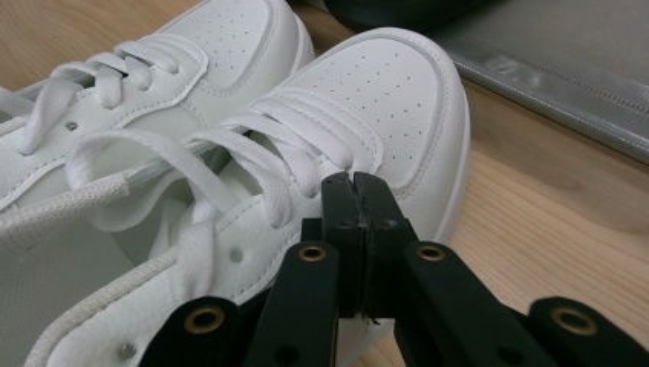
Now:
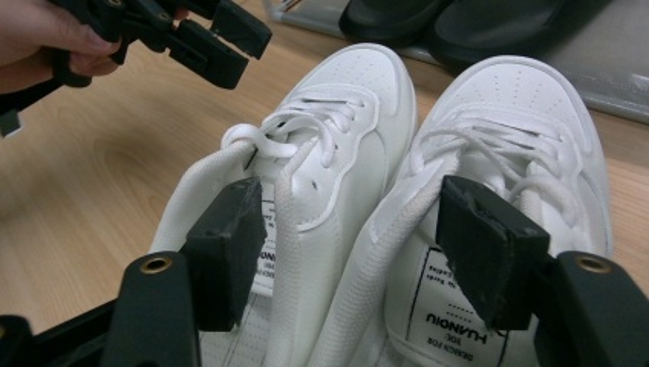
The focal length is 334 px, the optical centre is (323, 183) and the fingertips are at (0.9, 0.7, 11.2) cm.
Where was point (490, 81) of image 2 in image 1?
[352, 62]
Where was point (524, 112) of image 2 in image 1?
[342, 115]
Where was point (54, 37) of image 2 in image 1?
out of view
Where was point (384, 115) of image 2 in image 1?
[210, 87]
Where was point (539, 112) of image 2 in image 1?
[366, 119]
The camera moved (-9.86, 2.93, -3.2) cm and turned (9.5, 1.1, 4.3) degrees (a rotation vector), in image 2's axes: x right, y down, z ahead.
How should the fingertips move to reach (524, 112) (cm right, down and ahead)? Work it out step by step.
Match in image 1: (342, 115)
Lens distortion: small
Without the rotation = (342, 115) rotated by (-9.5, -1.1, -4.3) degrees = (332, 170)
Parallax in x = 332 − 524 = -192 px
Pixels from centre = 332 − 323 = 9 px
Depth = (focal length × move right − pixels from centre × move ahead) / parallax = (334 × (-9.86) − 9 × (-3.2)) / (-192) = (-3293.24 − (-28.8)) / (-192) = -3264.44 / (-192) = 17.0 cm
Right of the camera = (x − centre x) × depth / focal length = (524 − 323) × 17.0 / 334 = 10.2 cm
Down from the camera = (y − centre y) × depth / focal length = (112 − 183) × 17.0 / 334 = -3.6 cm
Offset = (right, down, depth) − fingertips = (10.2, -3.6, 17.0) − (0.9, 0.7, 11.2) = (9.3, -4.3, 5.8) cm
Between the fingers? no
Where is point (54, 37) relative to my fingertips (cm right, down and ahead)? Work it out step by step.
Match in image 1: out of view, so can't triangulate
Depth ≈ 19.4 cm
Right of the camera ≈ -15.8 cm
Down from the camera ≈ -8.6 cm
Offset = (right, down, depth) − fingertips = (-15.8, -8.6, 19.4) − (0.9, 0.7, 11.2) = (-16.7, -9.3, 8.2) cm
Between the fingers? no
